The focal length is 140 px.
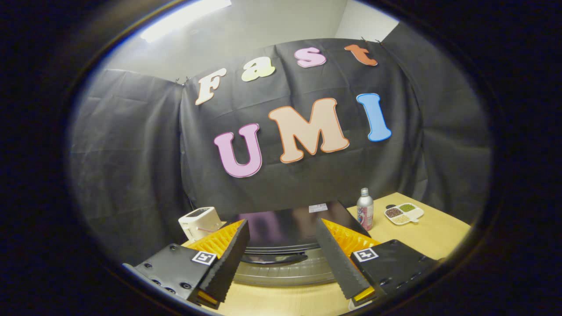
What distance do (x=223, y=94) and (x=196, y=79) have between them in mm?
461

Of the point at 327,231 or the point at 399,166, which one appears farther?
the point at 399,166

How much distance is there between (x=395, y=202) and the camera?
0.542 metres

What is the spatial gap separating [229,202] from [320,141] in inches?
25.92

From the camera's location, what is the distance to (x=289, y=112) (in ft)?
2.257

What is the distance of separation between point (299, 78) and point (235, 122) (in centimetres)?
46.8

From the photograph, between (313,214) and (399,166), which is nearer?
(313,214)

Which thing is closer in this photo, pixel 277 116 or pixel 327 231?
pixel 327 231

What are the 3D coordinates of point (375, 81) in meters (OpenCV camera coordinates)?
(0.548, -0.566, 0.593)

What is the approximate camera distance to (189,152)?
0.838 m

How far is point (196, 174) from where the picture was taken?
0.834 meters

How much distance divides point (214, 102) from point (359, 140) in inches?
35.95

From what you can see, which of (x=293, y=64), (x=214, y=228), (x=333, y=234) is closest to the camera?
(x=333, y=234)

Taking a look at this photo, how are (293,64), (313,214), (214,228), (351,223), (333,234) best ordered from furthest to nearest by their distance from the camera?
(293,64) → (214,228) → (313,214) → (351,223) → (333,234)

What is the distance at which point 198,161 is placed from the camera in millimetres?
826

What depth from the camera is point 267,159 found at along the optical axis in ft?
2.412

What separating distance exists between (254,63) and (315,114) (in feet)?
1.987

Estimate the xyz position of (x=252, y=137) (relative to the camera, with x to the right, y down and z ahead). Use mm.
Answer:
(-171, -159, 737)

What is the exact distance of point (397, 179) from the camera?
63.9 centimetres

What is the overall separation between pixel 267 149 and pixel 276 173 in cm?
15.2

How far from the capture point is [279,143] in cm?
71.7

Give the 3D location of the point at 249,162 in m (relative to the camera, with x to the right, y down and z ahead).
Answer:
(-0.190, -0.010, 0.756)

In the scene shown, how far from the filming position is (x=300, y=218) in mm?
333
